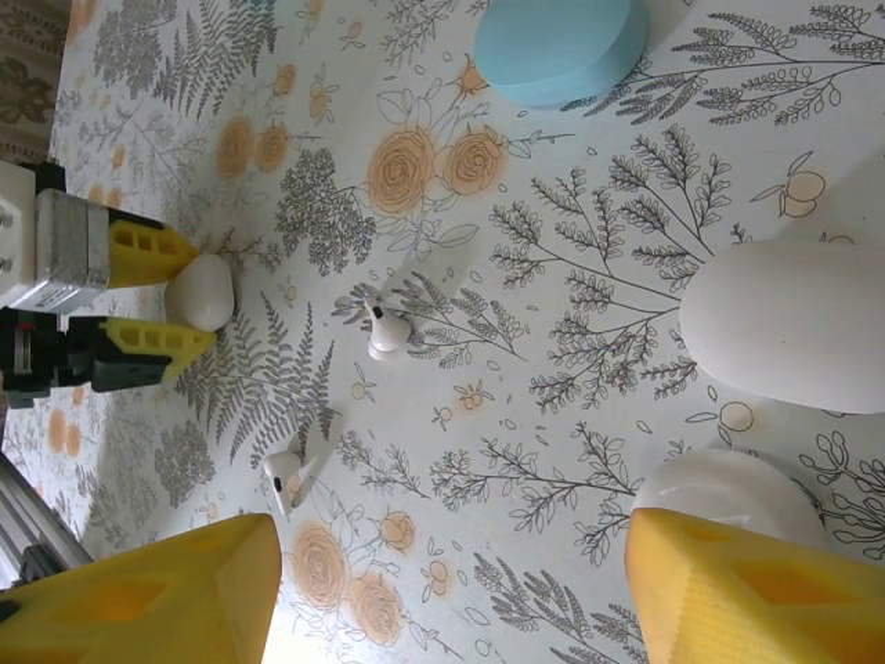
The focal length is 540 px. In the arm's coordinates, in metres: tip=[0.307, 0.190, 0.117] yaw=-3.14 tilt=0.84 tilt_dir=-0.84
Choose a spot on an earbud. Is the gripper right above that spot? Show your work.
Earbud: pixel (392, 331)
Where the gripper would land: (642, 476)
Offset right in the picture ≈ -0.097 m
Offset up in the picture ≈ 0.057 m
Picture right, in the arm's axes = (cos(yaw), sin(yaw)) = (cos(-3.14), sin(-3.14)) = (-1.000, -0.002)
Picture up, in the arm's axes = (-sin(yaw), cos(yaw)) = (0.002, -1.000)
Move = offset right × picture right + offset up × picture up = -0.097 × (-1.000, -0.002) + 0.057 × (0.002, -1.000) = (0.097, -0.057) m
Target = tip + move = (0.307, 0.190) + (0.097, -0.057) = (0.404, 0.133) m
Length of the move = √(0.097² + (-0.057)²) = 0.113 m
Lined up (within 0.02 m)? 0.113 ≥ 0.02, so no
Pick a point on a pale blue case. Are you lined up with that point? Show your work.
Pale blue case: pixel (545, 51)
Where the gripper would land: (642, 476)
Offset right in the picture ≈ -0.012 m
Offset up in the picture ≈ 0.141 m
Picture right, in the arm's axes = (cos(yaw), sin(yaw)) = (cos(-3.14), sin(-3.14)) = (-1.000, -0.002)
Picture up, in the arm's axes = (-sin(yaw), cos(yaw)) = (0.002, -1.000)
Move = offset right × picture right + offset up × picture up = -0.012 × (-1.000, -0.002) + 0.141 × (0.002, -1.000) = (0.012, -0.141) m
Target = tip + move = (0.307, 0.190) + (0.012, -0.141) = (0.319, 0.049) m
Length of the move = √(0.012² + (-0.141)²) = 0.142 m
Lined up (within 0.02 m)? 0.142 ≥ 0.02, so no
